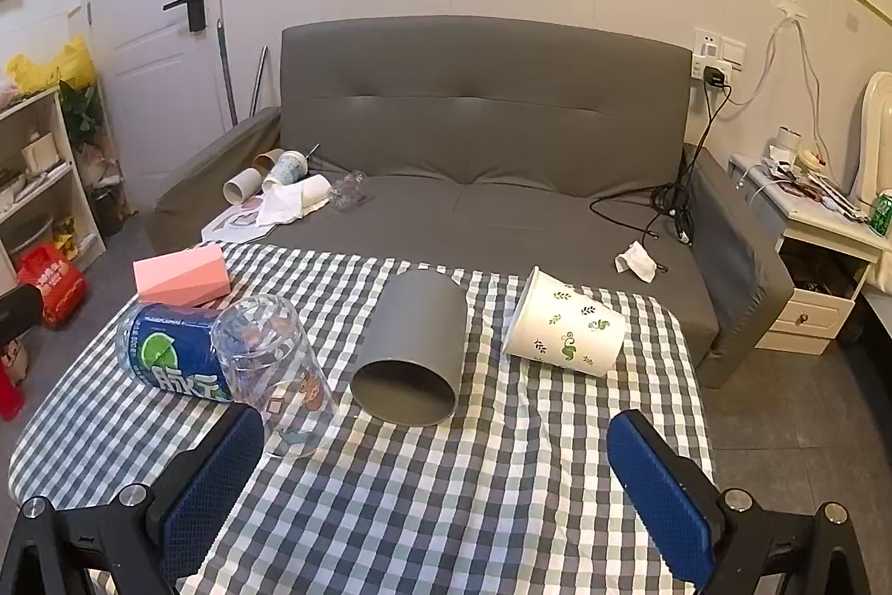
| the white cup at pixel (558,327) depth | 28.3 centimeters |
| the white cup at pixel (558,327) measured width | 5.6 centimeters |
